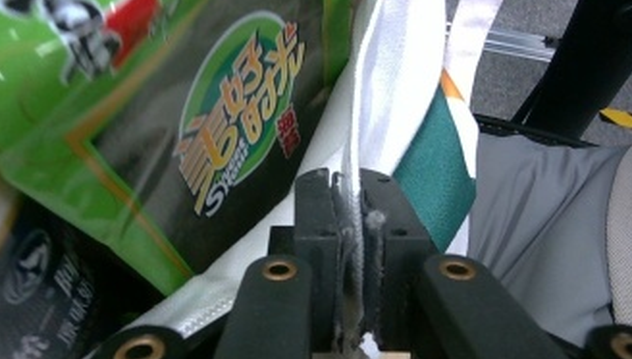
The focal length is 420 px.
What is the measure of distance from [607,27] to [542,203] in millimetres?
171

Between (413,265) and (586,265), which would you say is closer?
(413,265)

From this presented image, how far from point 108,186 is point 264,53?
5.3 centimetres

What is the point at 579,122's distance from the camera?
0.407 metres

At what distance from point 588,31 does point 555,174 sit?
0.481 ft

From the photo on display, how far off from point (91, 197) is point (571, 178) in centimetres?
26.9

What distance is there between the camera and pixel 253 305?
6.2 cm

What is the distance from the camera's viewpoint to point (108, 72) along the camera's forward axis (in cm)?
6.1

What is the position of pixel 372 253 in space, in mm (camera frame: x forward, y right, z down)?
(80, 11, 14)

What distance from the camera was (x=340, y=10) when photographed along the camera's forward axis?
0.429 ft

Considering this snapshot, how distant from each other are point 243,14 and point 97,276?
6.7 centimetres

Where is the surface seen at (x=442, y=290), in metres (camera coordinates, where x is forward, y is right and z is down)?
(0.063, 0.019, 0.017)

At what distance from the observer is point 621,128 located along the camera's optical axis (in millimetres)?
1161

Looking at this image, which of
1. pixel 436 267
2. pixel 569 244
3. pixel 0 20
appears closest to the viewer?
pixel 0 20

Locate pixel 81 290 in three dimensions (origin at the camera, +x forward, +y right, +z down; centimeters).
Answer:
(8.9, -5.0, 2.4)

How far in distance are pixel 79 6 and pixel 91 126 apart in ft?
0.059

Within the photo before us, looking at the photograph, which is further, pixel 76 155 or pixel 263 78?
pixel 263 78

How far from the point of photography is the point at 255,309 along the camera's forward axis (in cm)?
6.1

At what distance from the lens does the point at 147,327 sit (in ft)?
0.204

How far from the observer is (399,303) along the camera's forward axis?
0.252 ft

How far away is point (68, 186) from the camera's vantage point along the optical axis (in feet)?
0.215

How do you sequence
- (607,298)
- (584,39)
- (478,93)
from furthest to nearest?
1. (478,93)
2. (584,39)
3. (607,298)
